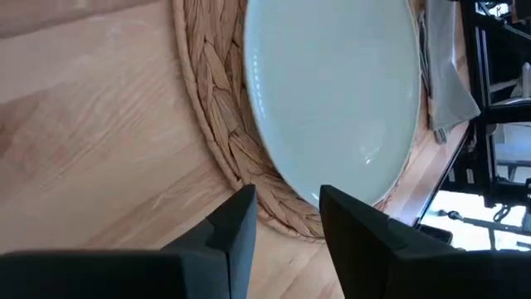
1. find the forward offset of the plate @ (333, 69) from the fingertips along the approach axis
That'd be 175 millimeters.
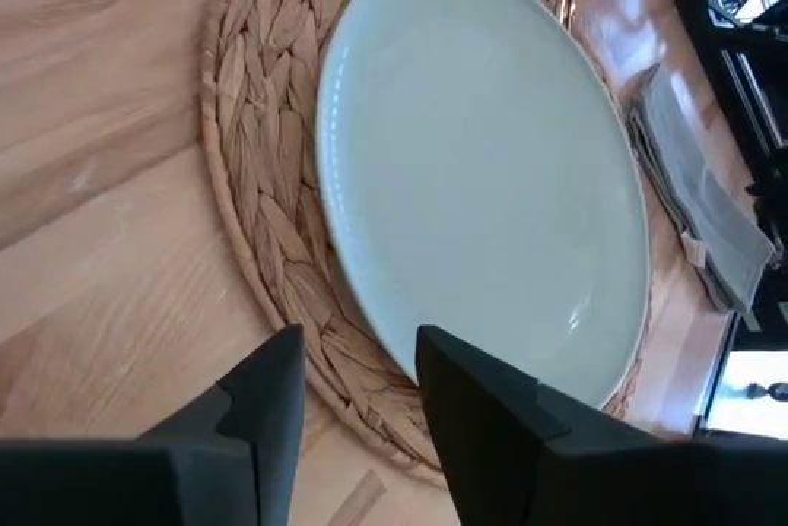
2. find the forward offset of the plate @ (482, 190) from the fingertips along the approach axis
That'd be 169 millimeters.
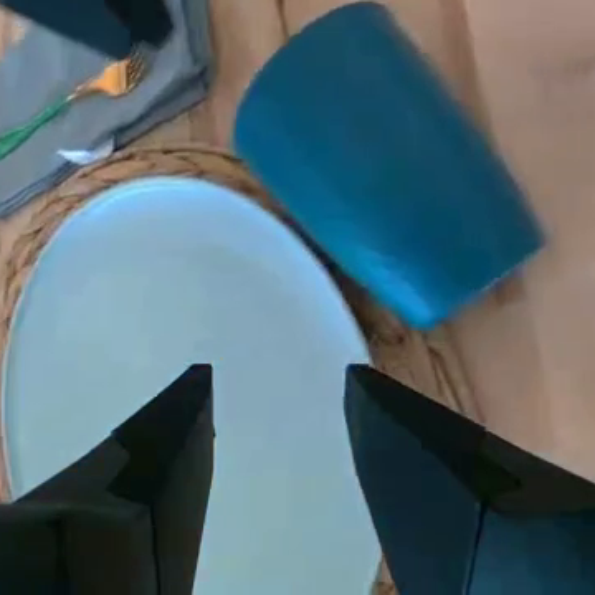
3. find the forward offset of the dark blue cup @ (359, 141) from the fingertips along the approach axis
That'd be 87 millimeters.
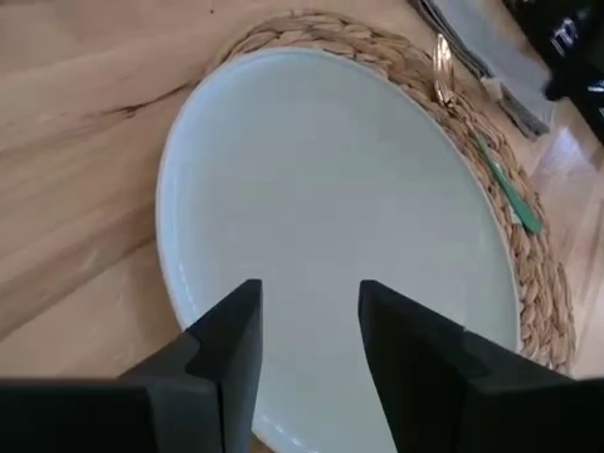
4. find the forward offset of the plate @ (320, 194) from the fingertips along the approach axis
That'd be 147 millimeters.
